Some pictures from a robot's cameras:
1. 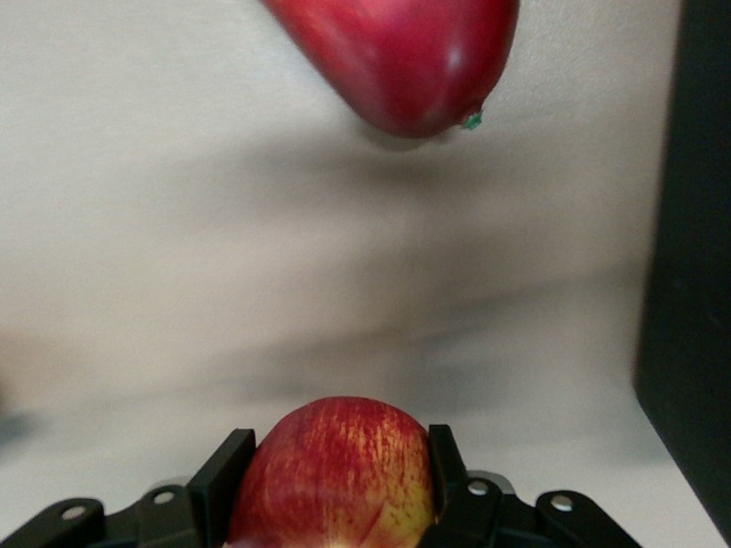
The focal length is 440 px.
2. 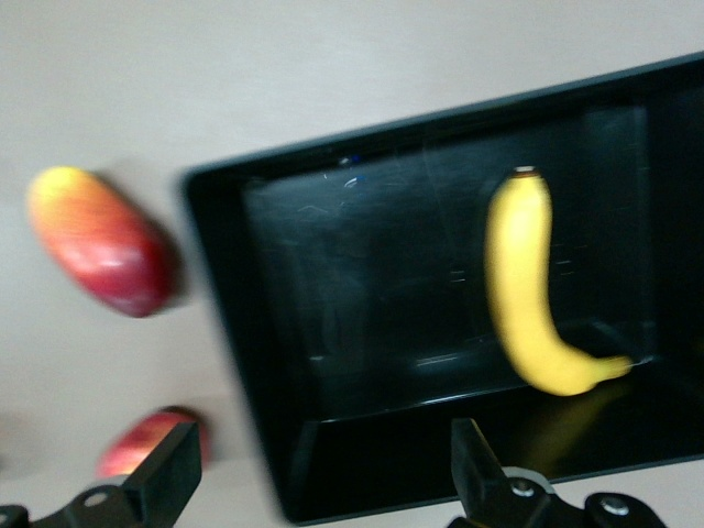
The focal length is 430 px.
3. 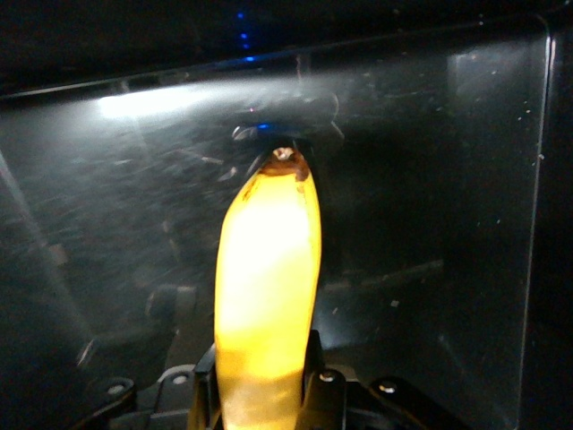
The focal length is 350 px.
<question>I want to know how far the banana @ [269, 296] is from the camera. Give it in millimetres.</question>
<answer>109 mm</answer>
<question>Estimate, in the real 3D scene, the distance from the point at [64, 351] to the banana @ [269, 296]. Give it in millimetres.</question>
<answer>125 mm</answer>
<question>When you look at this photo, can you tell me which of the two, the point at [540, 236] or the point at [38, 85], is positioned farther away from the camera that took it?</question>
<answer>the point at [540, 236]</answer>
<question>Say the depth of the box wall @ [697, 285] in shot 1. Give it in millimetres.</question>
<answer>147 mm</answer>
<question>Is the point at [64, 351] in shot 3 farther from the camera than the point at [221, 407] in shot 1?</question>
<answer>nope</answer>
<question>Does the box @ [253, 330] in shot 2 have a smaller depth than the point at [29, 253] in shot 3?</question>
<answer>nope</answer>
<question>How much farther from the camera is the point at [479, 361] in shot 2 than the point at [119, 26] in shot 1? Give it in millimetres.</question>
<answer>214 mm</answer>
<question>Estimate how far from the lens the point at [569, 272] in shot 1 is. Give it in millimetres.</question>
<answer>178 mm</answer>
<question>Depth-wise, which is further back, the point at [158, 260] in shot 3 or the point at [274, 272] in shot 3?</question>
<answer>the point at [158, 260] in shot 3</answer>
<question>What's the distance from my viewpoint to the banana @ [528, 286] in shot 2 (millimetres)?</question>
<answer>304 mm</answer>
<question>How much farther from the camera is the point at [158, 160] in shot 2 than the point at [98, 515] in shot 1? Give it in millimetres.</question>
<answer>217 mm</answer>
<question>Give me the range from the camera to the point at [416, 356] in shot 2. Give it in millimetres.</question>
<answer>359 mm</answer>
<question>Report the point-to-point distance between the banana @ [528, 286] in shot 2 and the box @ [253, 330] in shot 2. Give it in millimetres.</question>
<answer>197 mm</answer>
